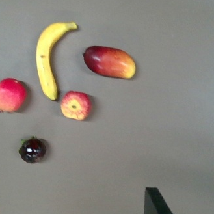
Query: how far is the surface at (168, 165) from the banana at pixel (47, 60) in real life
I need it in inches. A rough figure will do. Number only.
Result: 15
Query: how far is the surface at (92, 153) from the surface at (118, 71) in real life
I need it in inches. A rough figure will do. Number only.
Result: 8
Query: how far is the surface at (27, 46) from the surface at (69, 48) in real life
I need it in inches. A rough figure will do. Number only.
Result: 4
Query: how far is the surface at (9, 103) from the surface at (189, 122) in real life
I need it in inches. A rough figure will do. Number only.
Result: 17
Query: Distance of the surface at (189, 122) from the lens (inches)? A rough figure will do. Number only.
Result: 24
